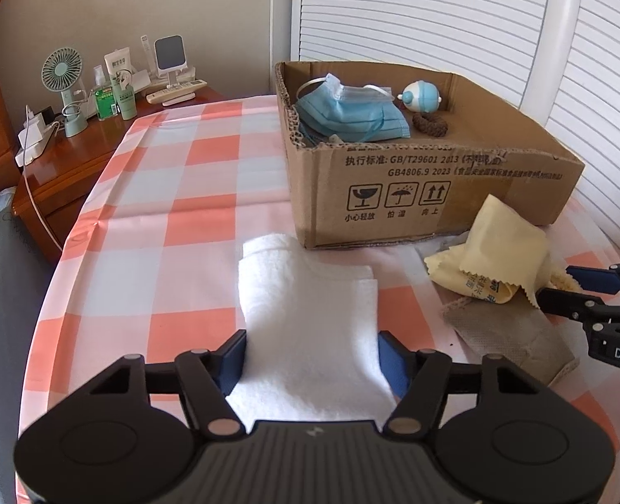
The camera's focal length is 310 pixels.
Pixel 126,263 — depth (cm)?

The depth is 19.6 centimeters.

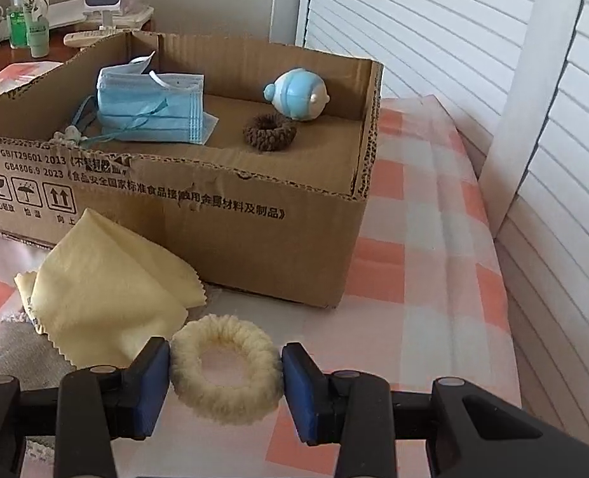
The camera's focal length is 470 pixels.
Pixel 407,275 — depth (cm)?

The depth is 29.6 centimeters.

